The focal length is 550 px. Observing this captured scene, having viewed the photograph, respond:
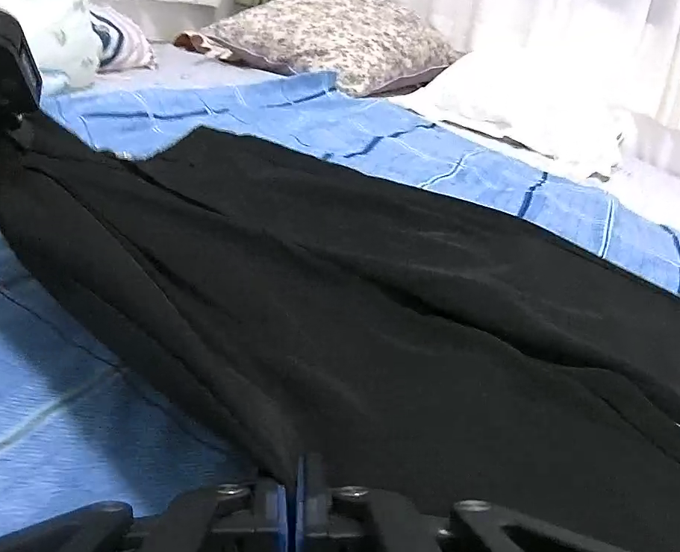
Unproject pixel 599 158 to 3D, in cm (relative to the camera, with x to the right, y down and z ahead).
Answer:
(55.1, -25.6, 107.8)

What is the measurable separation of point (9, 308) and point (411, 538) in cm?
26.4

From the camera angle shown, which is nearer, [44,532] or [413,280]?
[44,532]

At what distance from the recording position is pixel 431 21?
167.8cm

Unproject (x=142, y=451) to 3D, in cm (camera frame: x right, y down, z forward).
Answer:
(-7.8, 7.0, 20.5)

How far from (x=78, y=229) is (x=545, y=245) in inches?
15.34

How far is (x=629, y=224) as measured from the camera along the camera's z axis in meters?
0.643

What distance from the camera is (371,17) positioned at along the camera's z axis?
130.9 centimetres

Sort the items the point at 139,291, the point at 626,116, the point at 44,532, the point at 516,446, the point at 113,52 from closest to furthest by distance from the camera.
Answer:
the point at 44,532 → the point at 139,291 → the point at 516,446 → the point at 113,52 → the point at 626,116

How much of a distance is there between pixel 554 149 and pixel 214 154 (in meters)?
0.782

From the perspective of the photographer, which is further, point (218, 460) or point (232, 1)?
point (232, 1)

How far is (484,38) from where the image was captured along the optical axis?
1.622m

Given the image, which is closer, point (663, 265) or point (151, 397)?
point (151, 397)

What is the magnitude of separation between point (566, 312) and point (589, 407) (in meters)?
0.102

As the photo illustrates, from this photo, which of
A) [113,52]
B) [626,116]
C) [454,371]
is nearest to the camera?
[454,371]

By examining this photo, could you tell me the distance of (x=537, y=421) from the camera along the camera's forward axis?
0.801ft

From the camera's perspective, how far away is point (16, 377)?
0.718 feet

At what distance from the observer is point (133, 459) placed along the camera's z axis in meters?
0.200

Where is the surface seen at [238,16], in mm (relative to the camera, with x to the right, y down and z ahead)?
(-235, -639, 1245)

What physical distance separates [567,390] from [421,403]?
90 mm

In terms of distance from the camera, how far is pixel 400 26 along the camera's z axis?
1.357 meters

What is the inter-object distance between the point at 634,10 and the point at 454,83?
30.93 inches

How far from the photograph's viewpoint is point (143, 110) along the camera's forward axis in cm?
61.5
